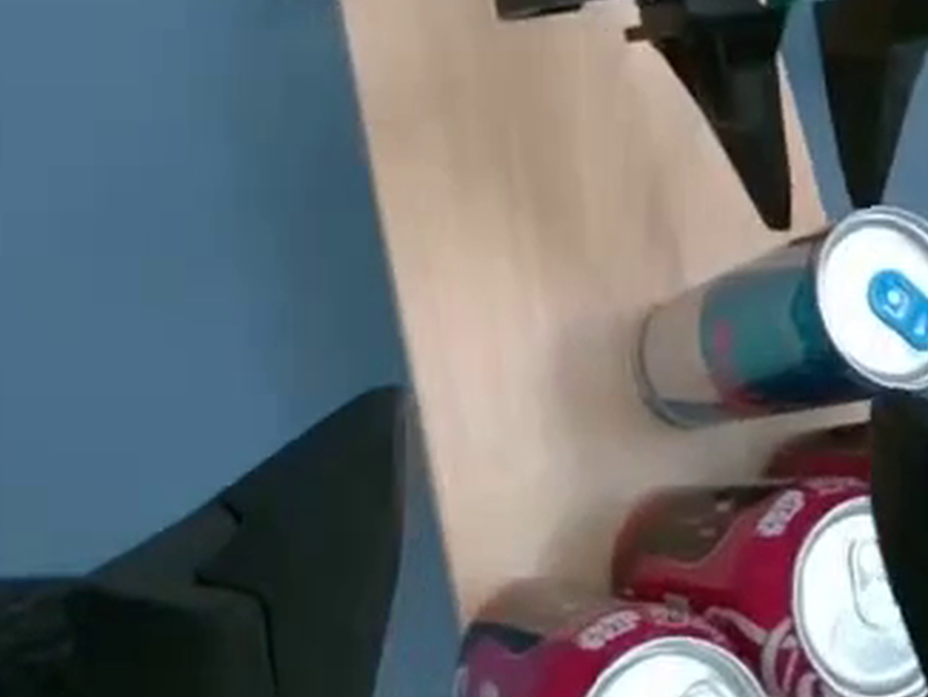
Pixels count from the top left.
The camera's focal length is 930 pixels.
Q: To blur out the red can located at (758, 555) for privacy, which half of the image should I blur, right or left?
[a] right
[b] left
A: [a] right
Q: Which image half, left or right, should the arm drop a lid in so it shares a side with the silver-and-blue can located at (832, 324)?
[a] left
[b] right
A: [b] right
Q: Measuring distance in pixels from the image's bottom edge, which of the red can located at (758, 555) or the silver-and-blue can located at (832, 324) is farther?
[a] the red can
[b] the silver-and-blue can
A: [b] the silver-and-blue can
